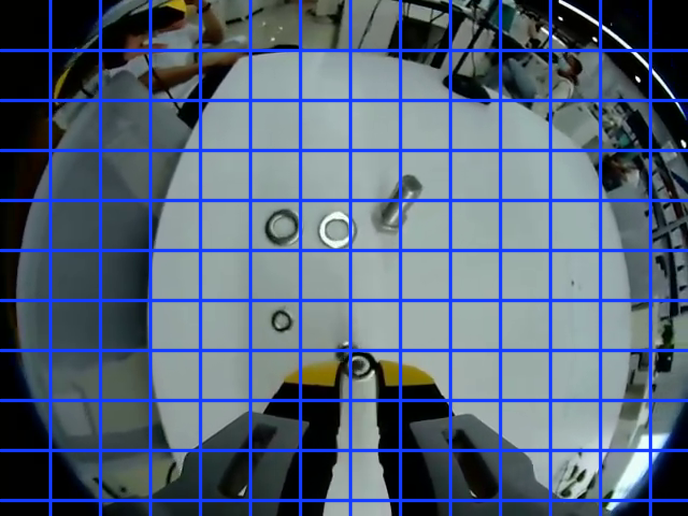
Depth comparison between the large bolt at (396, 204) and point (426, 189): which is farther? point (426, 189)
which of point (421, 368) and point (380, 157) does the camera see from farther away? point (380, 157)
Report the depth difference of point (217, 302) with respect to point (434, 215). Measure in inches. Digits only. -2.0
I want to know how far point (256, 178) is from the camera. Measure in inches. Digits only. 8.4
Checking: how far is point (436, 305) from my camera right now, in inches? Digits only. 8.0
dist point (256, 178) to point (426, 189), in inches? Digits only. 7.3
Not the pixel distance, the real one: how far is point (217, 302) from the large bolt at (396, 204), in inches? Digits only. 7.0
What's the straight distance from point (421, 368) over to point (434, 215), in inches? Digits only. 6.1
